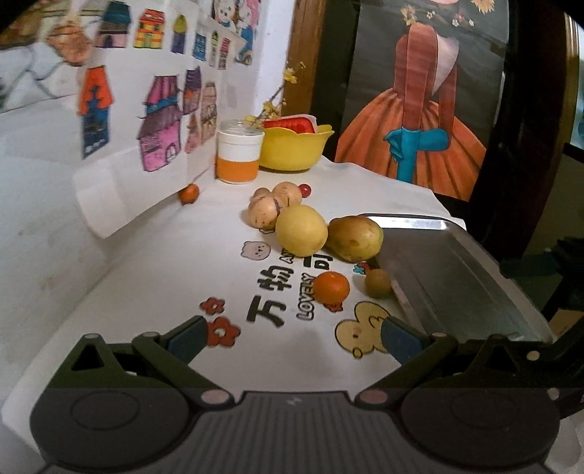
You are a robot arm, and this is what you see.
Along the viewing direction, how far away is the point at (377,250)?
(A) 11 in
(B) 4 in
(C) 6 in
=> A
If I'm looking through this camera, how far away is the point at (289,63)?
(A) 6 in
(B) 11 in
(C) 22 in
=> C
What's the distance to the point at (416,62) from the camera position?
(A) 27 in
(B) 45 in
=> A
